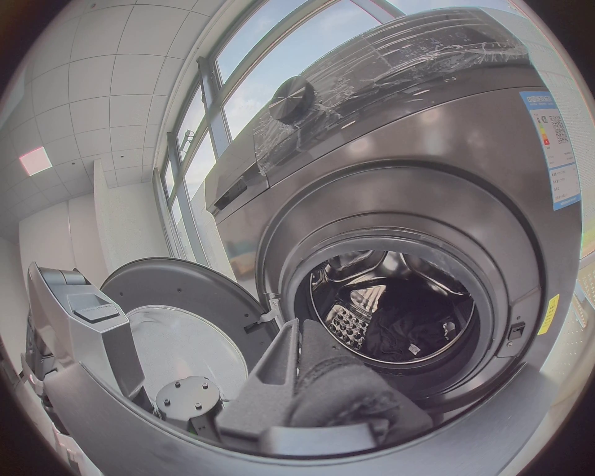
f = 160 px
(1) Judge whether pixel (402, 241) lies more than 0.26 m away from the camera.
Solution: nope
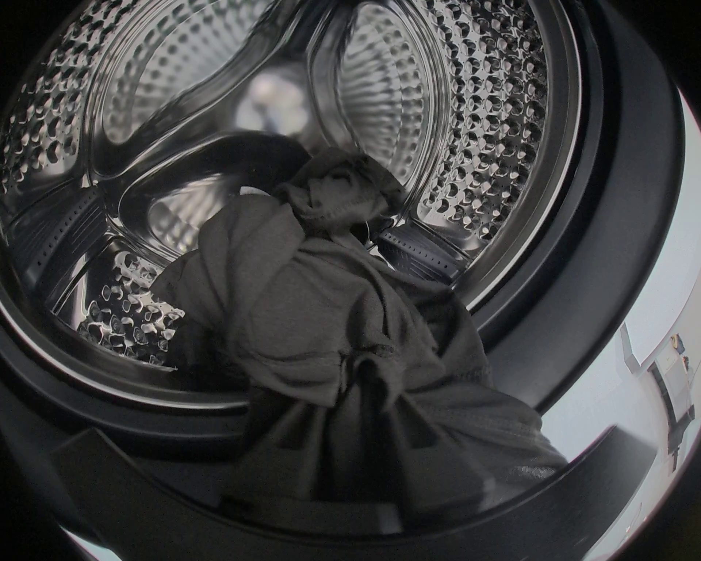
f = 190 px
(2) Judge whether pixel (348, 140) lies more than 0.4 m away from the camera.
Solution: nope
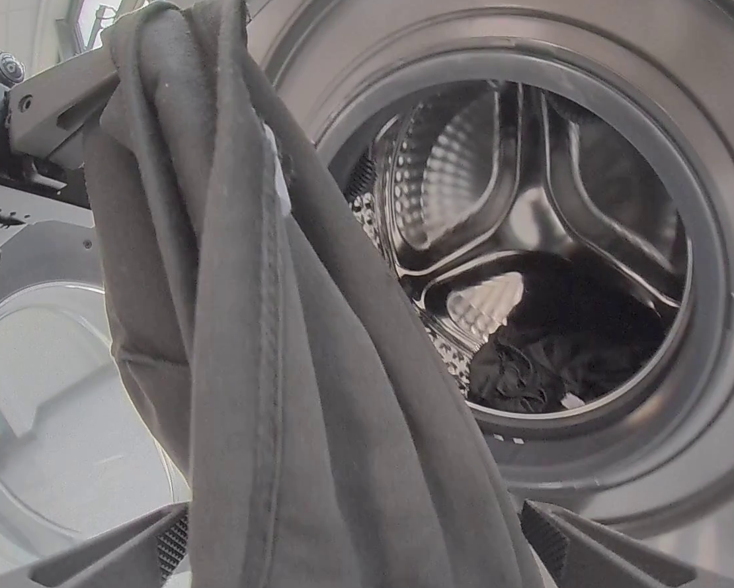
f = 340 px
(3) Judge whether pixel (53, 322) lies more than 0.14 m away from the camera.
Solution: yep
